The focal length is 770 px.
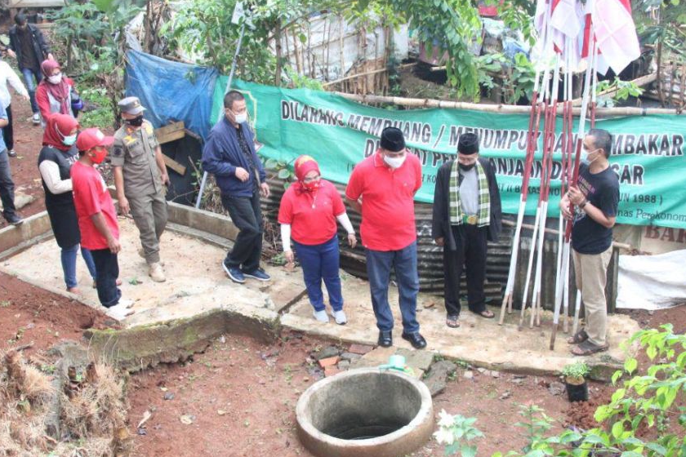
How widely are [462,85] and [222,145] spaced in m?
3.04

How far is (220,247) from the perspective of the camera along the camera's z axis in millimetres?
8794

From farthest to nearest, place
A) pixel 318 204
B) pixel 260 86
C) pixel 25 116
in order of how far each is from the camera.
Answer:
pixel 25 116 → pixel 260 86 → pixel 318 204

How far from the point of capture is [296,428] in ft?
19.2

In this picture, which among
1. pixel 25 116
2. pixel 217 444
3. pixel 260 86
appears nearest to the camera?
pixel 217 444

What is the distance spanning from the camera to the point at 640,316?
7.44m

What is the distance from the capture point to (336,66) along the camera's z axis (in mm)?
12335

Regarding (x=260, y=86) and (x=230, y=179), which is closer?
(x=230, y=179)

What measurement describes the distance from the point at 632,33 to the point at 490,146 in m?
2.03

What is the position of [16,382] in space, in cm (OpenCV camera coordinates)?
(-225, 106, 527)

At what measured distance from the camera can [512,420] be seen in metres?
5.92

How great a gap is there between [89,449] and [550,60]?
202 inches

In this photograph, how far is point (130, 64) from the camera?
1048 centimetres

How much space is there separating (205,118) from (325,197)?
357 cm

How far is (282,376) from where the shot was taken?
6.63 m

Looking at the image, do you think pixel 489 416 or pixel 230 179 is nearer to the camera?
pixel 489 416

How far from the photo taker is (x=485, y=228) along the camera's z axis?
718 centimetres

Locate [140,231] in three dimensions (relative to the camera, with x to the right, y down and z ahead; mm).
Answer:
(-2058, 29, 7793)

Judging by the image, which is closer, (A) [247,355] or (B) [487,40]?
(A) [247,355]

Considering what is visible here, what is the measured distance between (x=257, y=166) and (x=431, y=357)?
2684 mm

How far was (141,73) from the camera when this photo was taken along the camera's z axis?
34.0 ft

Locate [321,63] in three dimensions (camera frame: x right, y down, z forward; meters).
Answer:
(-0.33, -2.50, 11.77)

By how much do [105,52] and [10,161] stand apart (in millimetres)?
3575
